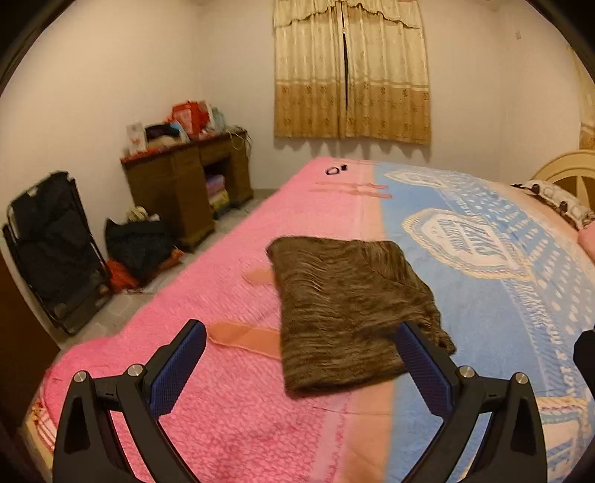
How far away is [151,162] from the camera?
1.234 meters

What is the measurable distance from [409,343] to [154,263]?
156.8 centimetres

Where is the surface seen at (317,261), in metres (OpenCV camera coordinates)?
(0.026, 0.008, 0.322)

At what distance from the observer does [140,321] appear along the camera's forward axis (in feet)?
0.877

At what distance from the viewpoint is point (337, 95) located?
166.5 centimetres

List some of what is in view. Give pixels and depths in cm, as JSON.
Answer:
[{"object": "bed", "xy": [238, 427], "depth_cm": 16.2}, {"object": "brown striped garment", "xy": [350, 308], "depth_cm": 26.3}]

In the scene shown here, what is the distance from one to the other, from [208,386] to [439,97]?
8.110 feet

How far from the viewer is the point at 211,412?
0.173m

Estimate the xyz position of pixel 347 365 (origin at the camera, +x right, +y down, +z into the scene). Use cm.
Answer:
(4.8, 11.0, 20.8)

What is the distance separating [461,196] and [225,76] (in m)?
2.422

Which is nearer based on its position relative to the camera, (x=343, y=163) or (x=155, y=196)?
(x=343, y=163)

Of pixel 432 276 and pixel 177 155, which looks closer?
pixel 432 276

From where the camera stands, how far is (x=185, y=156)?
4.309ft

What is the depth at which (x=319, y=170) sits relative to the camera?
3.323 ft

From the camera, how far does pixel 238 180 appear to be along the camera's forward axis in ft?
6.872

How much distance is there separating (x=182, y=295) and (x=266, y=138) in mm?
2191

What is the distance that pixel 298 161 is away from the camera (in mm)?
2173

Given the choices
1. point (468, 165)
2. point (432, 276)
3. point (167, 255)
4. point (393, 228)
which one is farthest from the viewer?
point (468, 165)
